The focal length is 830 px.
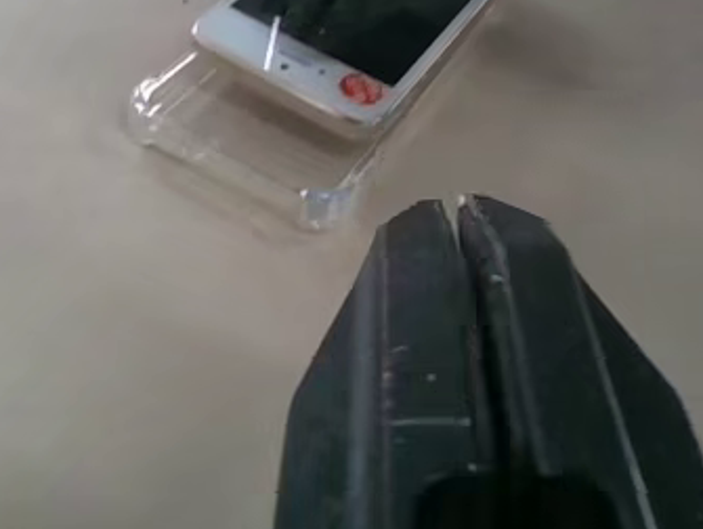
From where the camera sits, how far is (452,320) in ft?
0.235

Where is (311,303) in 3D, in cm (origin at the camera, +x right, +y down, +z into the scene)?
(-0.8, 0.8, 17.8)

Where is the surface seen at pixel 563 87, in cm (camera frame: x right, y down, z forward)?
(6.3, -5.3, 24.2)

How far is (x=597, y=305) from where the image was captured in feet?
0.241

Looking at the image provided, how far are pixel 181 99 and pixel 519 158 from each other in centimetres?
8.9

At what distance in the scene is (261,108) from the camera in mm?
213

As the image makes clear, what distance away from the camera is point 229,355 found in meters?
0.166

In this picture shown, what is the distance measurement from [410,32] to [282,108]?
0.040 metres

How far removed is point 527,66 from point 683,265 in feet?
0.259

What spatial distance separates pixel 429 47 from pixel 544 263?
0.149 metres

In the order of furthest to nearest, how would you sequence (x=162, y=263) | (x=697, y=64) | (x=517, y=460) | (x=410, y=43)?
(x=697, y=64)
(x=410, y=43)
(x=162, y=263)
(x=517, y=460)

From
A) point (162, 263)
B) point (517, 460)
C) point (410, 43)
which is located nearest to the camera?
point (517, 460)

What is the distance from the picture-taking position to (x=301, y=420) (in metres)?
0.068

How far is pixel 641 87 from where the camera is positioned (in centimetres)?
24.9

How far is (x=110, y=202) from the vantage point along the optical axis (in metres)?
0.185

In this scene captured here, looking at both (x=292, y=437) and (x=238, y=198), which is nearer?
(x=292, y=437)

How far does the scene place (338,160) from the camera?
0.207m

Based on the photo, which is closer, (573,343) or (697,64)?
(573,343)

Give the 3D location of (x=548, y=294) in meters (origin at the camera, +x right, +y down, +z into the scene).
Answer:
(0.017, 0.003, 0.073)

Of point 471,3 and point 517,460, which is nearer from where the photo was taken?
point 517,460

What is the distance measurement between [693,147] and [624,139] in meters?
0.021

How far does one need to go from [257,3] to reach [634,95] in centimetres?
11.7

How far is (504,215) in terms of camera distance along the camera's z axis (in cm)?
8.5
